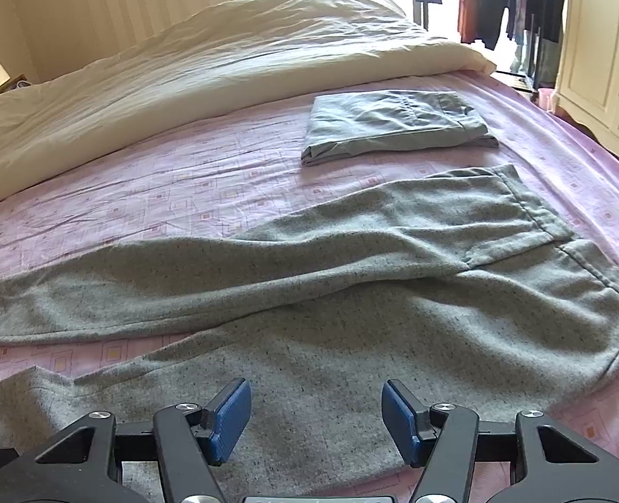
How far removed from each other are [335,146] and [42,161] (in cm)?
68.3

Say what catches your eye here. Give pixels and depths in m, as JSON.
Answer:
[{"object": "cream duvet", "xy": [159, 116], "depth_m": 0.796}]

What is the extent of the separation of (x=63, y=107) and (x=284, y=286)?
1.053 metres

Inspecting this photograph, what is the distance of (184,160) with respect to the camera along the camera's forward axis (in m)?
0.696

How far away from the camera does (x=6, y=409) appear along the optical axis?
1.132 ft

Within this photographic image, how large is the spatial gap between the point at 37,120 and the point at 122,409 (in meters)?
1.052

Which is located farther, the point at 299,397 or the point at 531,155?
the point at 531,155

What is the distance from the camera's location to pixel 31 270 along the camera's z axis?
0.519 meters

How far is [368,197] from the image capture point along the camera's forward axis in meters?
0.504

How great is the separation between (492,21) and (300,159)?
1899 millimetres

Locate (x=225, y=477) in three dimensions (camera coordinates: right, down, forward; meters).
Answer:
(-0.071, 0.183, 0.285)

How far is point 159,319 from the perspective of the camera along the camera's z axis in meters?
0.408

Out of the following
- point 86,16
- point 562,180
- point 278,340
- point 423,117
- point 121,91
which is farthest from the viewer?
point 86,16

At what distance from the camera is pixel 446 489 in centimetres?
5.7

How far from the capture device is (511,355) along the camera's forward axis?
303 millimetres

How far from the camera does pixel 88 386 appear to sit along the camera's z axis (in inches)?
14.37

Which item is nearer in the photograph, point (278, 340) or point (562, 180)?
point (278, 340)

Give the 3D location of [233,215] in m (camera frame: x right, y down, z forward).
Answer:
(-0.105, -0.050, 0.546)
